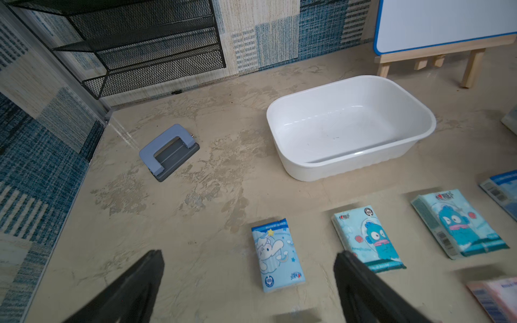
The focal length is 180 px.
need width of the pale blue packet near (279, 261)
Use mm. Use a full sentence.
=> Width-wise, the pale blue packet near (279, 261) comes in at 47 millimeters.
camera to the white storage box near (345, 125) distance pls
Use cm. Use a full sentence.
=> The white storage box near (345, 125) has a depth from the camera of 36.2 centimeters.
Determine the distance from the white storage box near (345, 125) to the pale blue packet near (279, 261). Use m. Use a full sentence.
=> The distance separating the white storage box near (345, 125) and the pale blue packet near (279, 261) is roughly 0.276 meters.
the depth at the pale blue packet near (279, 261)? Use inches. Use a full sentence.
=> From the viewpoint of this photo, the pale blue packet near (279, 261) is 8.7 inches away.
